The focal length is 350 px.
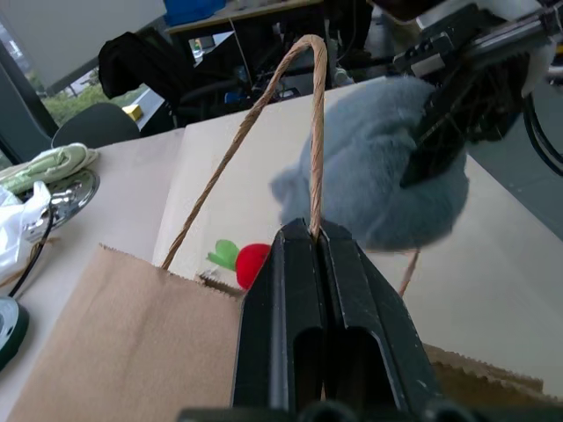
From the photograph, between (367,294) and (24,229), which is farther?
(24,229)

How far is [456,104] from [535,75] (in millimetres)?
50

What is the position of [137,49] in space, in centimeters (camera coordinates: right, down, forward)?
(-48.2, -55.0, 115.1)

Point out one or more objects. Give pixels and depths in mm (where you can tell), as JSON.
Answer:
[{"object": "red toy", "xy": [251, 265], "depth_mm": 295}, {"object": "cord handle", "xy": [252, 117]}]

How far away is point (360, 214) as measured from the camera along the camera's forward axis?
161 millimetres

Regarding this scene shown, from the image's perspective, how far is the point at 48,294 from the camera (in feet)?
1.285

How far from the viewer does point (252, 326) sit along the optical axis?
6.1 cm

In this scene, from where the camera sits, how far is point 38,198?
1.605 feet

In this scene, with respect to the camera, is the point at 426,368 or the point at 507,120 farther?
the point at 507,120

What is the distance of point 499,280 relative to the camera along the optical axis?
0.907 feet

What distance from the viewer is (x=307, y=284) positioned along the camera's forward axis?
66mm

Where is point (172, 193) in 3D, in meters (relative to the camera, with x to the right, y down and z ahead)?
(-0.155, -0.028, 0.496)

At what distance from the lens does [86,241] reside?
458 millimetres

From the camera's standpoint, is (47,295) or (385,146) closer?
(385,146)

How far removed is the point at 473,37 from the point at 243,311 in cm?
16.3

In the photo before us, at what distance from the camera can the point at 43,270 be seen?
16.85 inches

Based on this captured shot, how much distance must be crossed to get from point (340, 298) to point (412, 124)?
121mm

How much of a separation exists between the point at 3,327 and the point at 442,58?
434 millimetres
